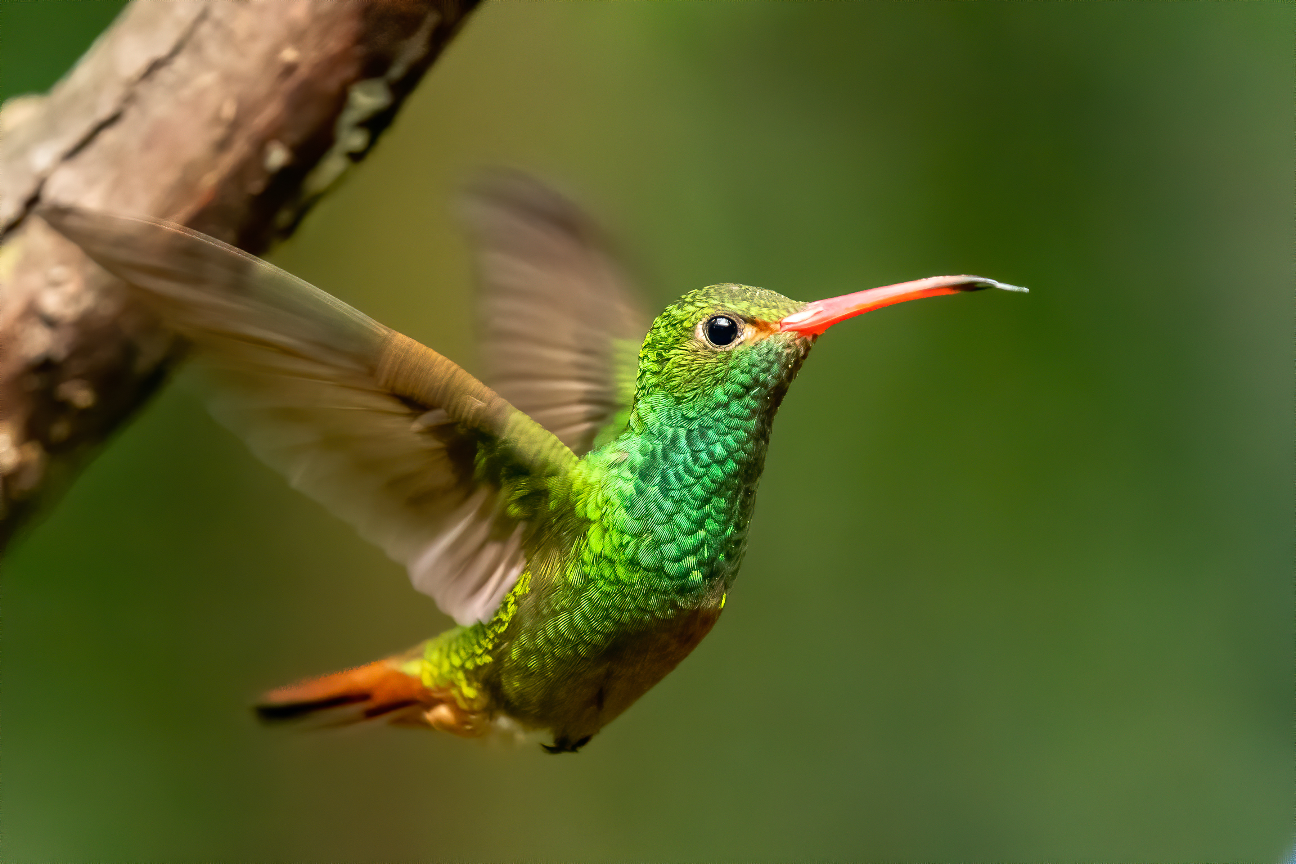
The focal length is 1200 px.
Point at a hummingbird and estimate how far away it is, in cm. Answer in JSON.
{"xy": [505, 463], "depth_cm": 10.9}
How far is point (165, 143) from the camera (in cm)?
13.0
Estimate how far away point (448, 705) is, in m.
0.13
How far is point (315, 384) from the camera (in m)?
0.10
